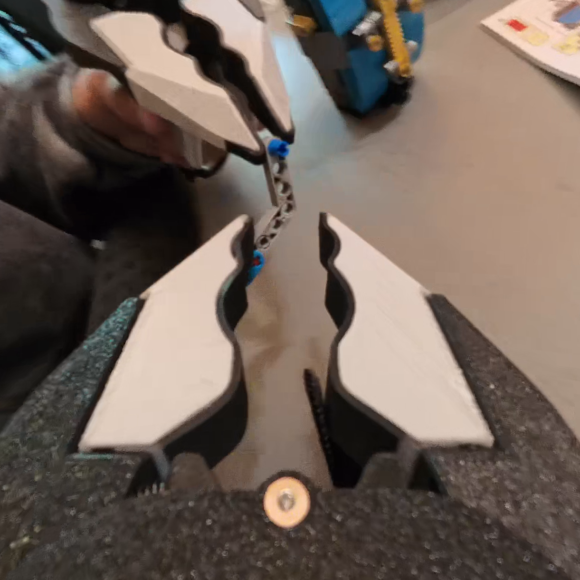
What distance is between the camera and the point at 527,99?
0.712 feet

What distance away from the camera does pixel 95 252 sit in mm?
355

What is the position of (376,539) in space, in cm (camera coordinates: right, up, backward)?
(1.1, -3.1, -5.1)

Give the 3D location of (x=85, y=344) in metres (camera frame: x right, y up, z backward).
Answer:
(-0.043, -0.011, -0.082)

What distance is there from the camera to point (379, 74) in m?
0.23

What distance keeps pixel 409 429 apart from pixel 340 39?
0.22m

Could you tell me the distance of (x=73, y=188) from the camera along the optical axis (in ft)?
1.07

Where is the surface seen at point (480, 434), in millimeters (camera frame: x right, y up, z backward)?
(32, -23, -66)

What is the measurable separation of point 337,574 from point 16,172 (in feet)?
1.24

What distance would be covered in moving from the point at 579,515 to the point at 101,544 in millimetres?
64

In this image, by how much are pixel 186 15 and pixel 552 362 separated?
8.54 inches

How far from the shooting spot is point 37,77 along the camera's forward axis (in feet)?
1.03

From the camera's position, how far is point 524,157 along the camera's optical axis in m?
0.20

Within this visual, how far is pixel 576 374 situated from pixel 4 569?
0.602 ft

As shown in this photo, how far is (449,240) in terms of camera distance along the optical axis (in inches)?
8.07

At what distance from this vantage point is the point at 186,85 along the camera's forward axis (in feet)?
0.44

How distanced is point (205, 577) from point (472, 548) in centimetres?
3.3

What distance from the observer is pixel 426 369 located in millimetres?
77
